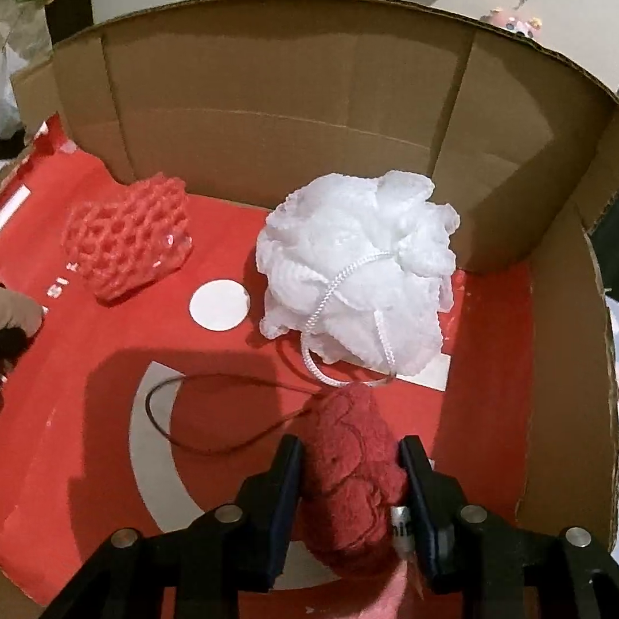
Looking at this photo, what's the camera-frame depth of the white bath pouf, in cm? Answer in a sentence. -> The depth is 12.4 centimetres.
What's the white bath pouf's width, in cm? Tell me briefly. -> The white bath pouf: about 8.5 centimetres.
